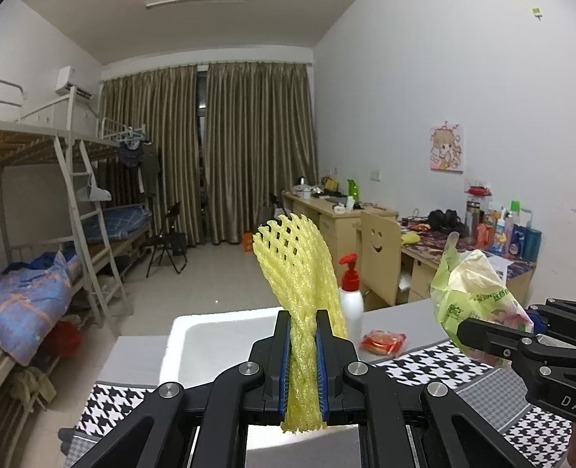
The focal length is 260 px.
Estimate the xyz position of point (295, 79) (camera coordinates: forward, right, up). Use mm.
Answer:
(2914, 68, 1978)

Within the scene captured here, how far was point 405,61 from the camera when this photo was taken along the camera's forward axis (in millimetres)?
1317

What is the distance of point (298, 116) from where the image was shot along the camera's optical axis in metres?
3.04

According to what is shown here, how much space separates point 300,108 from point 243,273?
214.4cm

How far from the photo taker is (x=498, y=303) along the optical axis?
10.2 cm

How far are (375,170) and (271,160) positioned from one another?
1.53 metres

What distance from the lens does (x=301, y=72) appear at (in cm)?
290.5

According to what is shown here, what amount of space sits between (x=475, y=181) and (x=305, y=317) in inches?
51.36

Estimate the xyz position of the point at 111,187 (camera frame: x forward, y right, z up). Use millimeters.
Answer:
(2691, -2214, 620)

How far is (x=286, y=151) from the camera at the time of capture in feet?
10.24

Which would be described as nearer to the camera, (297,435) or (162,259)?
(297,435)

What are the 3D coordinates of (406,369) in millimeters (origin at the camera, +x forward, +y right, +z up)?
(313, 171, -195)

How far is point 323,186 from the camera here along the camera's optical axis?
264.4 cm

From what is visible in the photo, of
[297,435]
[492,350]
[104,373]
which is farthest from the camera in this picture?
[104,373]

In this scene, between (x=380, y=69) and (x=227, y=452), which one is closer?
(x=227, y=452)

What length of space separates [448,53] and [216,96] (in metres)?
2.59

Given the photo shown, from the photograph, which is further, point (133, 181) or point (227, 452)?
point (133, 181)

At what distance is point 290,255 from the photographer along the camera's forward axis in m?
0.11

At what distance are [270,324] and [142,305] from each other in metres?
1.91

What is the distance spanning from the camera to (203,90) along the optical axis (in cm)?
279.7

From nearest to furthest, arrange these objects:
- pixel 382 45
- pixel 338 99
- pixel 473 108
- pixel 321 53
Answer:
pixel 473 108 < pixel 382 45 < pixel 338 99 < pixel 321 53

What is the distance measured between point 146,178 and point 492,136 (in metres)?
3.04

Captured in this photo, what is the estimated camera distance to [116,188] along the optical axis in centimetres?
271.5
